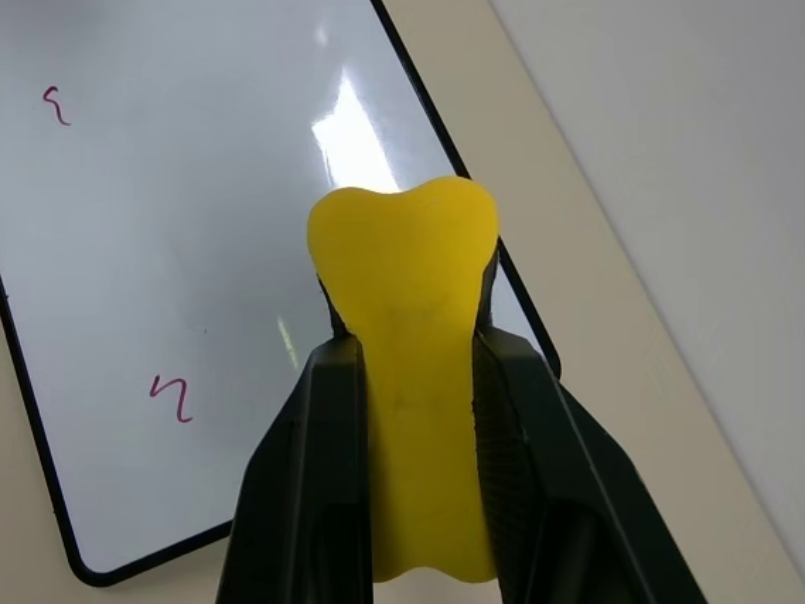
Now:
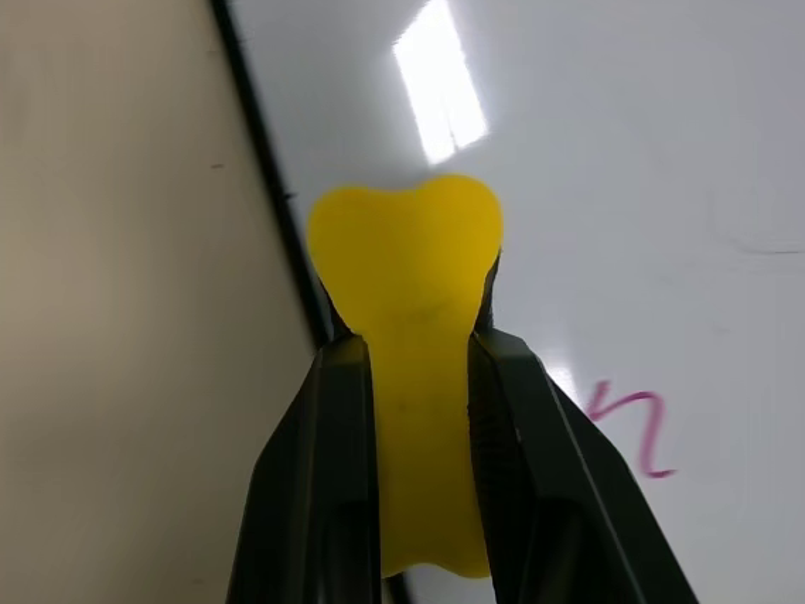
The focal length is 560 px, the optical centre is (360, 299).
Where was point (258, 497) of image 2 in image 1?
on the gripper
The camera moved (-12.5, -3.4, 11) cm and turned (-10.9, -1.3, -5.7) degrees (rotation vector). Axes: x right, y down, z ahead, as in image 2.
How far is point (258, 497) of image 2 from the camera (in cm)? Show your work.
Same point in image 1: it moves with the camera, so can't triangulate
Depth: about 6.4 cm
